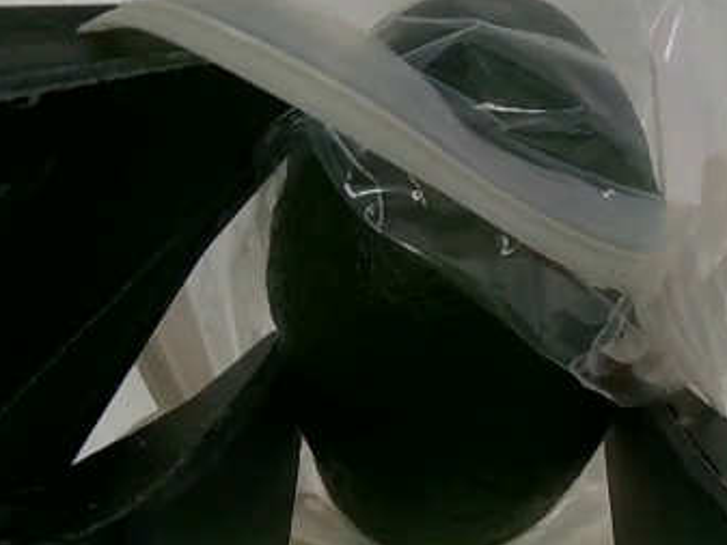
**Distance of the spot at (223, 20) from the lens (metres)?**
The camera is 0.099 m from the spot at (223, 20).

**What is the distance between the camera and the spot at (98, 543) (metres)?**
It's roughly 0.069 m from the lens.

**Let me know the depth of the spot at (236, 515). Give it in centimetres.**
Around 10.2 cm.

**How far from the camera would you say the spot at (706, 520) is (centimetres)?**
Depth: 8.2 cm.

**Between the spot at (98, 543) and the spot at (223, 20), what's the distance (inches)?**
That's roughly 2.3 in.

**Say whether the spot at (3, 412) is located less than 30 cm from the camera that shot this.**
yes

